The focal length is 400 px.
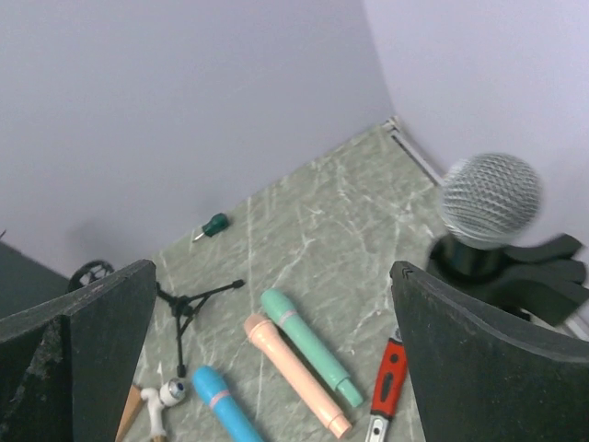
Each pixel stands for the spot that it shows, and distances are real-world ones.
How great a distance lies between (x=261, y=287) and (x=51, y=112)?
18.28 inches

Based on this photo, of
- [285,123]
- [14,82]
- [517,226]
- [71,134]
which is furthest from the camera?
[285,123]

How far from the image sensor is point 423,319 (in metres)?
0.114

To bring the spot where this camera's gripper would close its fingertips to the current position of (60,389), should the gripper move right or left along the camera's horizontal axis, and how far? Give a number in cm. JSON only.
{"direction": "left", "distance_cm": 4.4}

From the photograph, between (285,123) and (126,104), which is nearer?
(126,104)

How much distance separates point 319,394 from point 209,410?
0.665ft

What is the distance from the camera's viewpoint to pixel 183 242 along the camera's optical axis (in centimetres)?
89.6

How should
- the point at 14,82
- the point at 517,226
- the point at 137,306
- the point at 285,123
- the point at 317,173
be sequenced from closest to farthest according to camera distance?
the point at 137,306
the point at 517,226
the point at 14,82
the point at 285,123
the point at 317,173

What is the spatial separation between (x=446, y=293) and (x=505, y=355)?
0.124ft

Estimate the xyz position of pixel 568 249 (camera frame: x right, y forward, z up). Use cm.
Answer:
(17.9, 26.3, -1.8)

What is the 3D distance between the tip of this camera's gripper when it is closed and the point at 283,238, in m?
0.639

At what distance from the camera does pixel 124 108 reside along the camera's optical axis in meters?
0.676

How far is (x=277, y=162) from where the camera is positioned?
0.858 metres

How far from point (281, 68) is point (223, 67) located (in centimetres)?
10.4

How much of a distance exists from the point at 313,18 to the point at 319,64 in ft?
0.275

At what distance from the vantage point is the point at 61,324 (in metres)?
0.088

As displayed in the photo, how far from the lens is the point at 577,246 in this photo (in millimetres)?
263

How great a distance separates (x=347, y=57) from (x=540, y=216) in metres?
0.435

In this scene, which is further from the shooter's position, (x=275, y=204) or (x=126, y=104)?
(x=275, y=204)

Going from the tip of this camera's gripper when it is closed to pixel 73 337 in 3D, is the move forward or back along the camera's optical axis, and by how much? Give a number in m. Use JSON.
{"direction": "back", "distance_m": 0.056}

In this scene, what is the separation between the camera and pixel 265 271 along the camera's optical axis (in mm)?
760

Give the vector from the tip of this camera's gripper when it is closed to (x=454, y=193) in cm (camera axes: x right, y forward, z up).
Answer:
(9.3, 6.2, 3.2)

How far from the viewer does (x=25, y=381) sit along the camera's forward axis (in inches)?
2.99

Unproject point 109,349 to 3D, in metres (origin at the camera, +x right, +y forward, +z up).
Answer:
(-0.052, 0.111, -0.036)

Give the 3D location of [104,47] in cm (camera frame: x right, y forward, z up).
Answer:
(-29.2, 60.2, 26.7)

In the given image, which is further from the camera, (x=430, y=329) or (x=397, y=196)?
(x=397, y=196)

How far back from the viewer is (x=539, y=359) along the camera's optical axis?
0.063m
